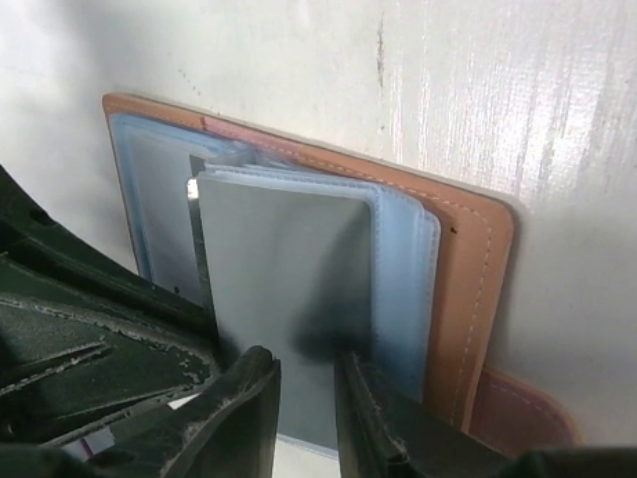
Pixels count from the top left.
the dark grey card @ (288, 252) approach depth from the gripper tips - 2 centimetres.
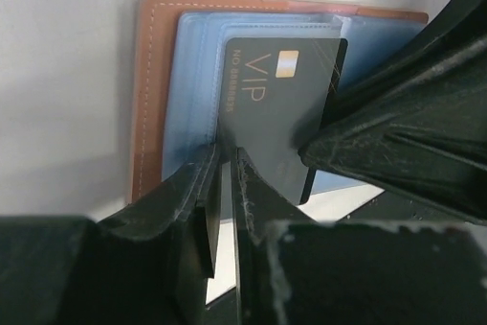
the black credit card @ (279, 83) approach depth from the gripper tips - 2 centimetres.
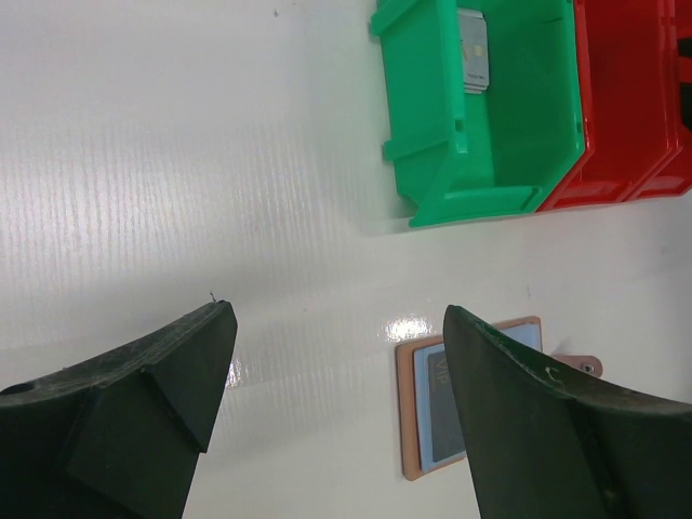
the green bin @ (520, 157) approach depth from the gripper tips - 20 centimetres.
